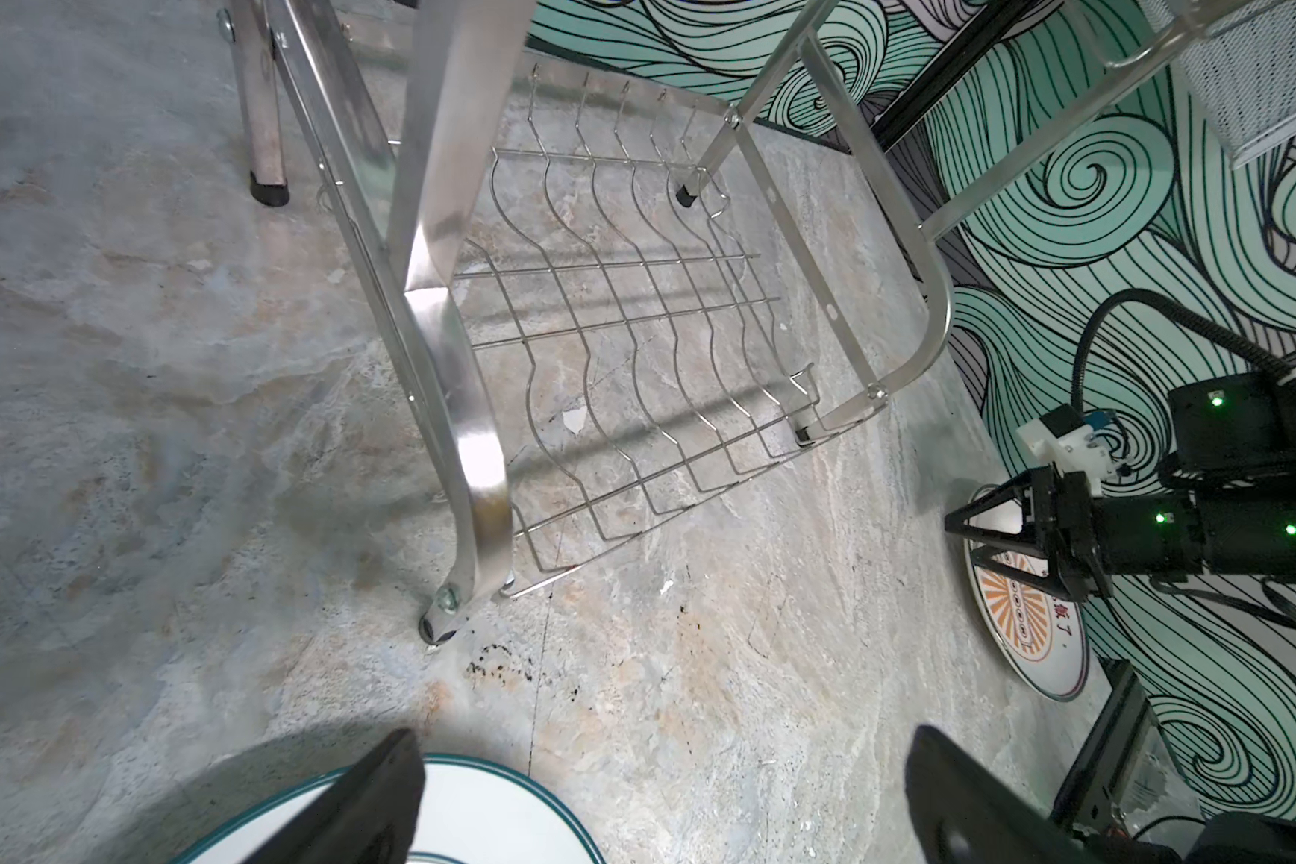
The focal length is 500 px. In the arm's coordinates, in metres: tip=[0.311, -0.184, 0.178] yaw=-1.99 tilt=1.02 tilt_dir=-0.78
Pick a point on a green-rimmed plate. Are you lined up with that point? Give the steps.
Green-rimmed plate: at (498, 841)
Going straight down, the gripper lands at: (469, 740)
Gap right in the picture ≈ 0.017 m
Gap up in the picture ≈ -0.036 m
Picture right, in the arm's axes = (cos(yaw), sin(yaw)) = (cos(-1.99), sin(-1.99)) = (-0.407, -0.913)
Picture up, in the arm's axes = (-sin(yaw), cos(yaw)) = (0.913, -0.407)
Move = gap right × picture right + gap up × picture up = 0.017 × (-0.407, -0.913) + (-0.036) × (0.913, -0.407) = (-0.040, -0.001) m
New position = tip + move = (0.311, -0.184) + (-0.040, -0.001) = (0.271, -0.185) m
Length of the move = √((-0.040)² + (-0.001)²) = 0.040 m
Lined up (within 0.02 m)? 0.040 ≥ 0.02, so no
